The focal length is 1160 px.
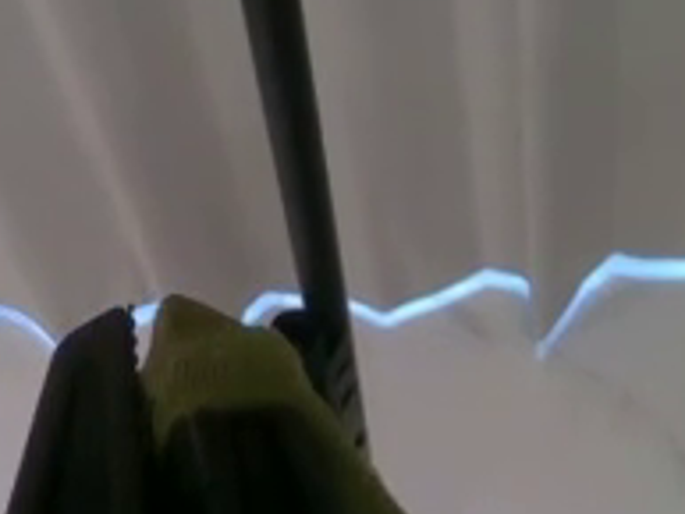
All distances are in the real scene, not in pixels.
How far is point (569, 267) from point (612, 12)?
32.3 centimetres

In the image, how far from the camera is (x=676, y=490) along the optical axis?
1.301m

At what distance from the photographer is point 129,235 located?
135.3cm

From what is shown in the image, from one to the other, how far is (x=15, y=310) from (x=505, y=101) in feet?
2.281

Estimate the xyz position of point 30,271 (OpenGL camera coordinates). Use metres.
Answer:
(-0.394, -0.016, -1.440)

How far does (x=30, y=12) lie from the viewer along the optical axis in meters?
1.137

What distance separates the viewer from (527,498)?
1.312 metres

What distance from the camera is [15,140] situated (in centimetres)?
128.3

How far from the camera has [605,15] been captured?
3.899 ft

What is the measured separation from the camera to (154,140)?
1271 millimetres

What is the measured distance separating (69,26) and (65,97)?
0.106 meters

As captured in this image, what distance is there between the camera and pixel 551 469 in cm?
133.1

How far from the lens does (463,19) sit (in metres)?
1.194

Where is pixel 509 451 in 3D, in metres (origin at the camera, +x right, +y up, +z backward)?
(0.178, -0.220, -1.350)

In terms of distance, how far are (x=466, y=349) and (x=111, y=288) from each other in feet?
1.429

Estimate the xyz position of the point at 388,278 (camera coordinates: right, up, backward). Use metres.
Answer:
(0.049, -0.028, -1.450)
